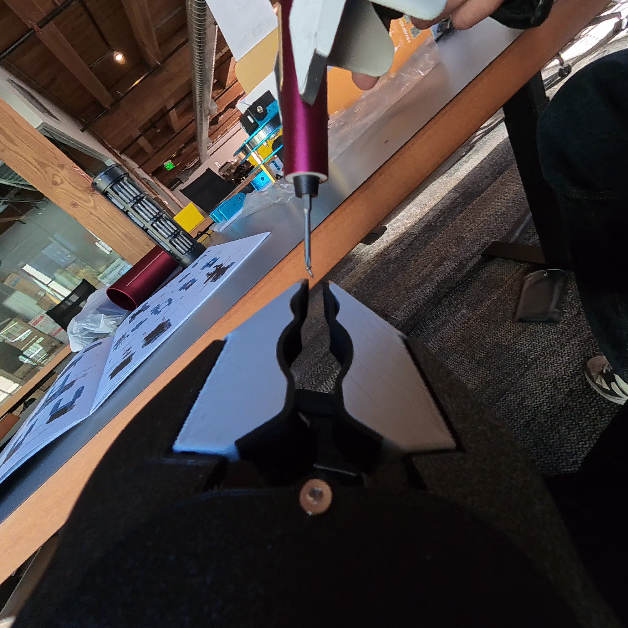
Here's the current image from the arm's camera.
Of the two, the red tube at (x=141, y=279) and the black bit holder at (x=144, y=213), the one nearest the camera is the black bit holder.
In this image, pixel (x=100, y=318) is behind the screwdriver at (x=304, y=135) by roughly 426 millimeters.
Checking pixel (x=611, y=496) against pixel (x=28, y=406), the farther from the camera turns out to be pixel (x=28, y=406).
Taking depth into account, the screwdriver at (x=304, y=135) and pixel (x=28, y=406) are 2029 millimeters apart.
The camera is separated from pixel (x=26, y=62) by 3884 millimeters.
Pixel (x=557, y=441) appears at a camera distance of 641 millimeters.
The image puts pixel (x=253, y=32) at a depth of 1249 millimeters.
